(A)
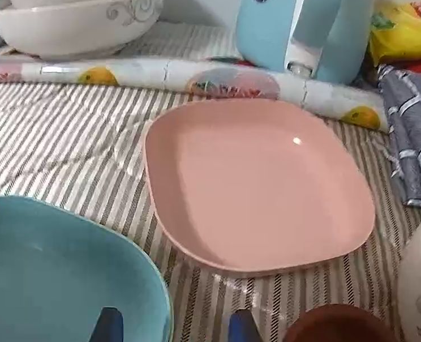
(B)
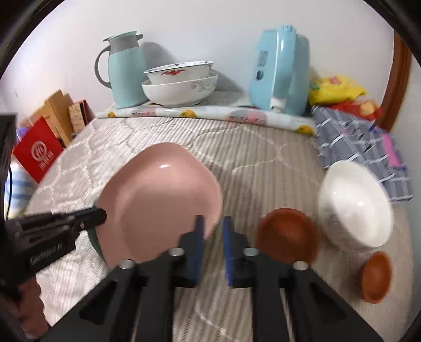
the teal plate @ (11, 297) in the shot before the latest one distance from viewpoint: 6.2 in
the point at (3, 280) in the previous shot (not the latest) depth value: 6.4 in
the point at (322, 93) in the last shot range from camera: 11.4 in
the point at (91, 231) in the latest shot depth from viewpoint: 5.6 in
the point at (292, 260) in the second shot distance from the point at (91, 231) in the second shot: 9.0 in
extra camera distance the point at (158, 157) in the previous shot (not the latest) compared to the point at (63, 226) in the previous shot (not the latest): 2.5 in
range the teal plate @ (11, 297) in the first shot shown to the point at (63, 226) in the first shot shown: 2.0 in
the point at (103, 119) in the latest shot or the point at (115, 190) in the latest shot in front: the point at (115, 190) in the latest shot
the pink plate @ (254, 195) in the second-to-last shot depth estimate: 9.6 in
